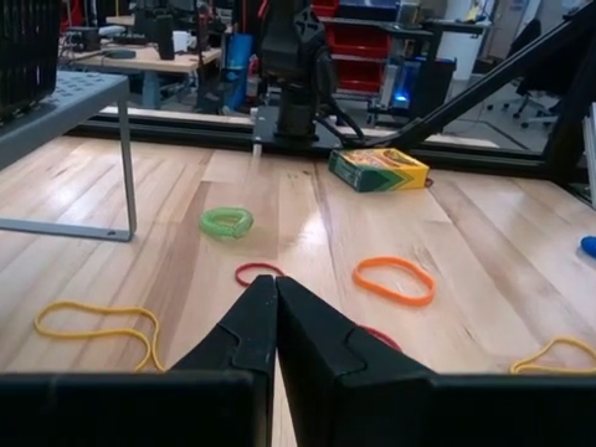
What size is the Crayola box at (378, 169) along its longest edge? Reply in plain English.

At full length, the Crayola box at (378, 169) measures close to 11.2 cm.

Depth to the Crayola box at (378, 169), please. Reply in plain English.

The estimated depth of the Crayola box at (378, 169) from the camera is 47.3 cm.

